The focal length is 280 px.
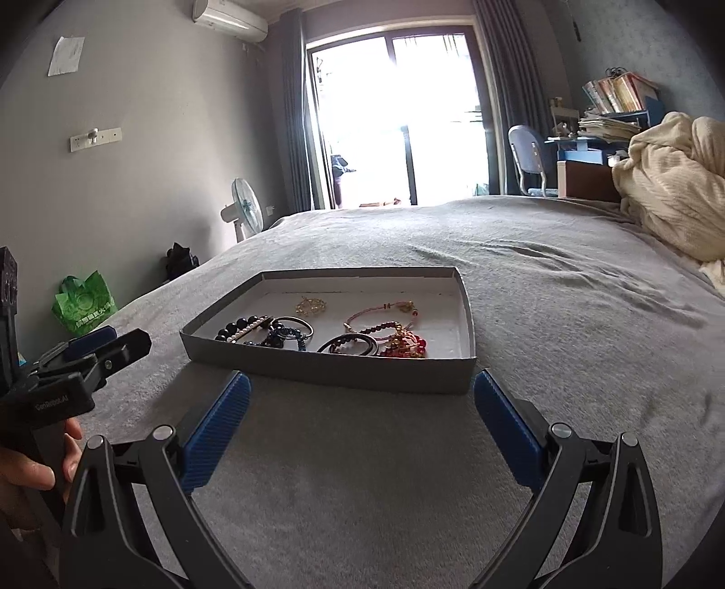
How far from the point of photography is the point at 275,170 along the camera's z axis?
7.932ft

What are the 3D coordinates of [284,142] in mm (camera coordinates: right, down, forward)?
(-717, -1482, 2316)

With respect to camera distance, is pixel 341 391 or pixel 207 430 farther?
pixel 341 391

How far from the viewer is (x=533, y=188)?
4.358 feet

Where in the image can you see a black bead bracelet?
(235,325)

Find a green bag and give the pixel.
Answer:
[84,302]

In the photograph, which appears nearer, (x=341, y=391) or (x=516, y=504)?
(x=516, y=504)

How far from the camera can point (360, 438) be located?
0.562 ft

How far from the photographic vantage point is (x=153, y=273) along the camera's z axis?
1304 millimetres

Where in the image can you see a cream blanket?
(674, 176)

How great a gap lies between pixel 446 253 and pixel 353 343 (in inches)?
12.23

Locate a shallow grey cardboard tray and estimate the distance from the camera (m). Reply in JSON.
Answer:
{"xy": [335, 372], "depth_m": 0.212}

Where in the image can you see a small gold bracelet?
(310, 306)

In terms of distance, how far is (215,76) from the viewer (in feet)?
4.730

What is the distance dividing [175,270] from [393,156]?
2.291 meters

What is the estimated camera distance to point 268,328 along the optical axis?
12.25 inches

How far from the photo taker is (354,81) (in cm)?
228.0

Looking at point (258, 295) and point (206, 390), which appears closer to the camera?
point (206, 390)

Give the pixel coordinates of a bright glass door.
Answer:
(399, 122)

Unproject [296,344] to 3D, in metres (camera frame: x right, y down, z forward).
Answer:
(-0.066, 0.050, 0.288)

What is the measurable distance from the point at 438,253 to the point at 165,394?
0.487 m

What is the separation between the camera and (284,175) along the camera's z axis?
2.456m

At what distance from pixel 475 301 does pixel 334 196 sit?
9.081ft
